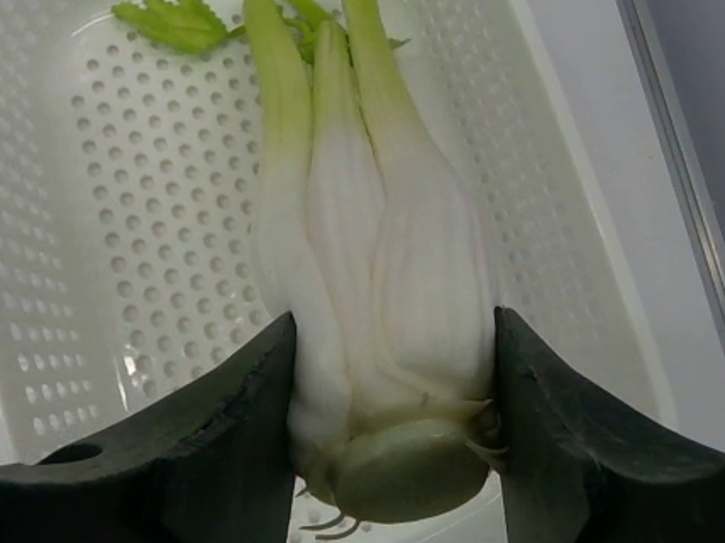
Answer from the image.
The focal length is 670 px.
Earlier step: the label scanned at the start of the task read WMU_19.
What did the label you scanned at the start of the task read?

The label read WMU_19.

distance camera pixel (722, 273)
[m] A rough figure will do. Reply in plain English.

0.40 m, roughly.

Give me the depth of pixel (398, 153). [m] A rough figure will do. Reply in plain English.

0.15 m.

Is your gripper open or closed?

It is closed around the vegetable, with the fingers held apart by its width.

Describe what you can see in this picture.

Two dark gripper fingers are around a pale vegetable with light green stalks, above a white plastic basket full of small holes.

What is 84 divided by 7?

84 divided by 7 is 12.

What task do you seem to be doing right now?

Moving a vegetable into or out of a basket

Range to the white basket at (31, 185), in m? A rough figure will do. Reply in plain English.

Close to 0.29 m.

